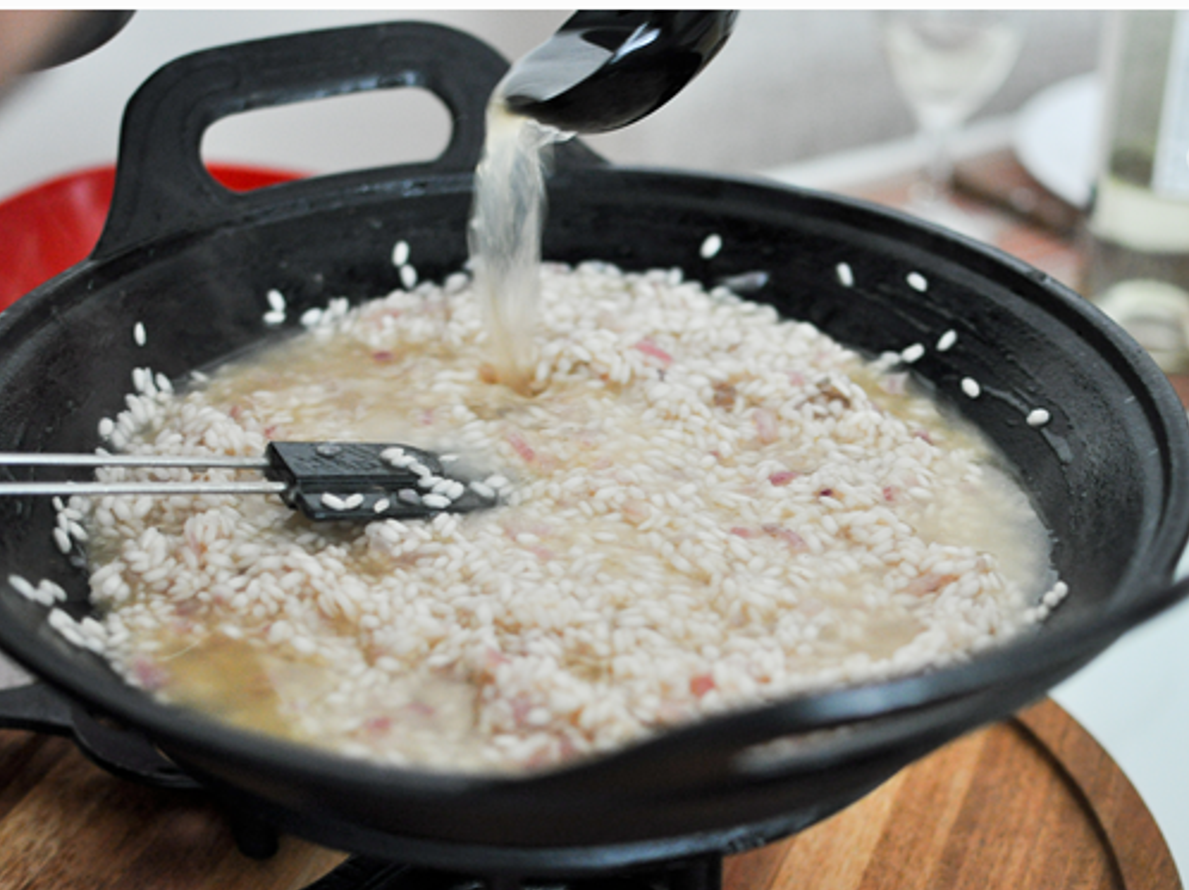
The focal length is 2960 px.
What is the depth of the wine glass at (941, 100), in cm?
130.2
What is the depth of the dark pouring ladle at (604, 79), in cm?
89.5
